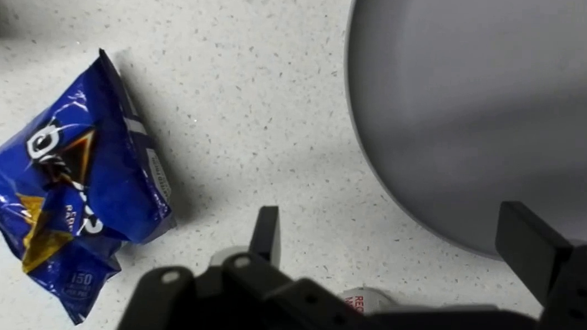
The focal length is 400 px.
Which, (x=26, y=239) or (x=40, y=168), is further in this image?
(x=26, y=239)

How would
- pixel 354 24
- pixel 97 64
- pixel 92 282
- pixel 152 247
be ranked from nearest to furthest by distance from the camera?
1. pixel 354 24
2. pixel 97 64
3. pixel 92 282
4. pixel 152 247

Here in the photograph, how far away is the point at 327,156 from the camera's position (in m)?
0.272

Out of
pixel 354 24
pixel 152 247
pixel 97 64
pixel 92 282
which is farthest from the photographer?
pixel 152 247

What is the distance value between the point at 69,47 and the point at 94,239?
0.124 metres

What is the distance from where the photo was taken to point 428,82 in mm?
245

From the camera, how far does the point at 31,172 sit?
240 mm

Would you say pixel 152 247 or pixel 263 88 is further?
pixel 152 247

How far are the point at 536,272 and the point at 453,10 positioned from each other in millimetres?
162

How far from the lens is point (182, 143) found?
11.09 inches

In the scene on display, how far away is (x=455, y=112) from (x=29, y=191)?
10.51 inches

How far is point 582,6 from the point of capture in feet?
0.727

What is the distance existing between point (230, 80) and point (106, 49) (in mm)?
81

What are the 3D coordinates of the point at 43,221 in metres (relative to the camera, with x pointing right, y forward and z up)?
(-0.156, 0.260, -0.035)

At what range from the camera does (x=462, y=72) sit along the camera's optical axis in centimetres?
24.1

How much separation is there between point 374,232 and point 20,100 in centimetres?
26.0

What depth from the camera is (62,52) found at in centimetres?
27.1

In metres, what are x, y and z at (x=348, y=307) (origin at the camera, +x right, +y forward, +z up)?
(0.012, 0.085, -0.030)

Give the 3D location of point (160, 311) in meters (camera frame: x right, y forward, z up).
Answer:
(-0.030, 0.093, -0.033)

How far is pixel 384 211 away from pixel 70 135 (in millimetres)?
200

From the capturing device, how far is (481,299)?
29.4cm

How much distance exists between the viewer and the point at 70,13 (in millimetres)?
261

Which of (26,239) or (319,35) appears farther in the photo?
(26,239)
